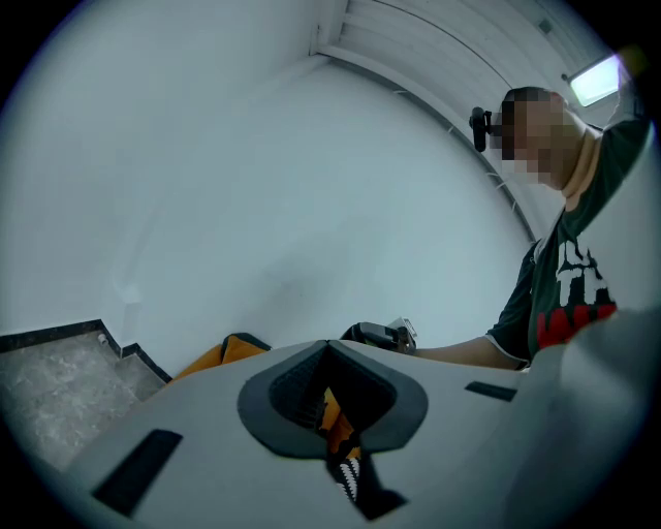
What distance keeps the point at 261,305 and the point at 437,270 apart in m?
0.959

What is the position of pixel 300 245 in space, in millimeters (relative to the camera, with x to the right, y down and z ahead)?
(-134, -85, 683)

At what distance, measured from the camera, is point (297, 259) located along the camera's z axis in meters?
0.680

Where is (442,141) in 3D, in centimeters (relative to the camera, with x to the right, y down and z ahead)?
(87.1, -95.8, 85.6)

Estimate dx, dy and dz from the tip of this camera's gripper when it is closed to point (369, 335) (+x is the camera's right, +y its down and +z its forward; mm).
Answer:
(69, 85, 174)

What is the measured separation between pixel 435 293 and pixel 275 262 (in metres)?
0.889

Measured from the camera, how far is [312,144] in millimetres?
702

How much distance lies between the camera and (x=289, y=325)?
66.2 cm

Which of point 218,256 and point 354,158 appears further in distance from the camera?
point 354,158

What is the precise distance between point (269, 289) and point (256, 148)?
715 mm

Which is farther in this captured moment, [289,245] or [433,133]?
[433,133]

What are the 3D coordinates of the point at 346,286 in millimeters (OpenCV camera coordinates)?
(77, 104, 717)

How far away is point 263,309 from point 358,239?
545 mm

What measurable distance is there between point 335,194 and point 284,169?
0.278 meters

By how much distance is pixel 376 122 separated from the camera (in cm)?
77.3

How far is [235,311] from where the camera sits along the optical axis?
617mm

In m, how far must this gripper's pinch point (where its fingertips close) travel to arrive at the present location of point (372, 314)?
0.686

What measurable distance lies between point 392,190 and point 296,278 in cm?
68.8

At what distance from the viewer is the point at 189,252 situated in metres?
0.573

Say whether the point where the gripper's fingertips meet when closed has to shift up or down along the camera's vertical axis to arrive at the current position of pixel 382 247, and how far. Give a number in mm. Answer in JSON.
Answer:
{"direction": "up", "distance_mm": 139}

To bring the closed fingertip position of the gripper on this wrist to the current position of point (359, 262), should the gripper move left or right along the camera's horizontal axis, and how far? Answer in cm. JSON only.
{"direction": "right", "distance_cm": 13.5}

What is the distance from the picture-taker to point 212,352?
481mm

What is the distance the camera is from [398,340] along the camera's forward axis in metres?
0.308

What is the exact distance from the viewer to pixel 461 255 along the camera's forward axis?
0.846 meters

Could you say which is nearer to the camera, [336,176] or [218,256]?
[218,256]
